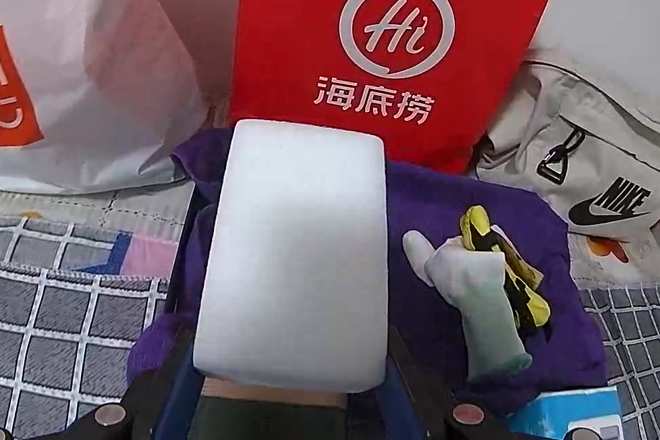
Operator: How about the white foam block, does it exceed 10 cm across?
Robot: no
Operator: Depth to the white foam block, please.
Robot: around 11.2 cm
